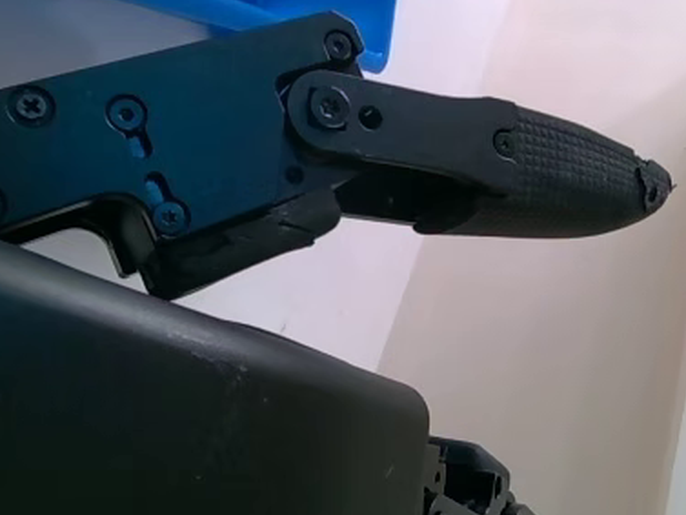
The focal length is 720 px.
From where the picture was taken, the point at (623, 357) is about 66.9 centimeters away.
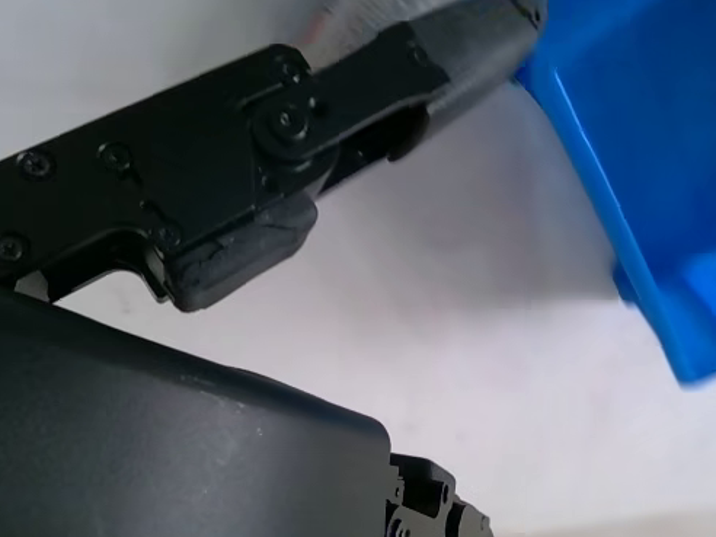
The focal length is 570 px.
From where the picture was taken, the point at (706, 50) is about 24.8 centimeters away.
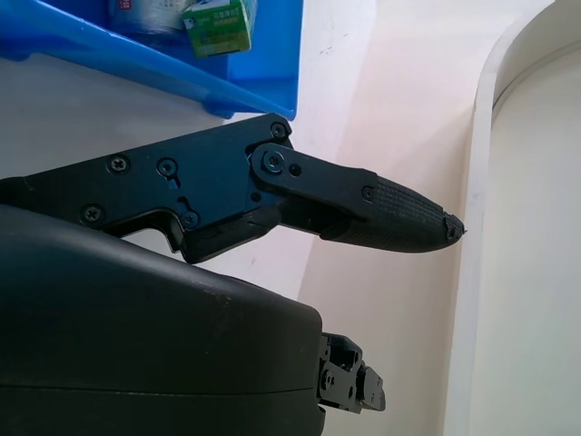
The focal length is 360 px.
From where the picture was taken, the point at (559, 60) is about 77.7 centimeters away.
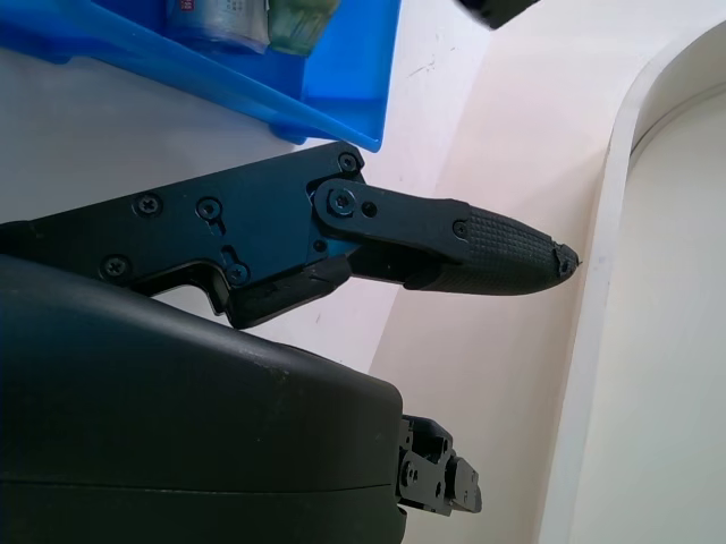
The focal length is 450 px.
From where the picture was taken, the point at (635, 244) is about 74.0 centimeters away.
